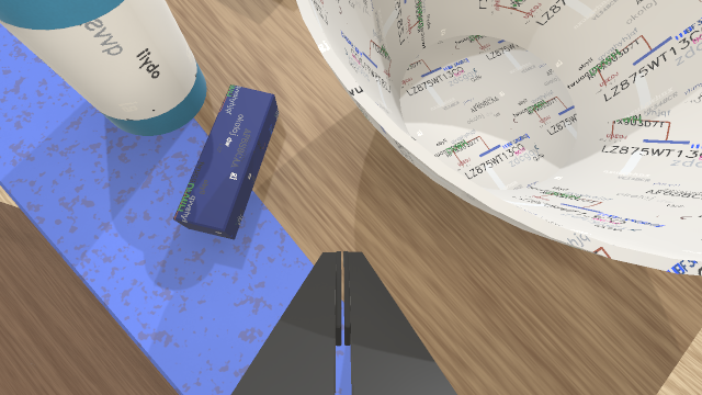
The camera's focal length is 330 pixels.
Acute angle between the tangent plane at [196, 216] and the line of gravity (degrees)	89
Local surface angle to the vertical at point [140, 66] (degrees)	0
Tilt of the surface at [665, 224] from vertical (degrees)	29
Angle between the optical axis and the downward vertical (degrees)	20
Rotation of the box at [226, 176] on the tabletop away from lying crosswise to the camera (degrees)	77
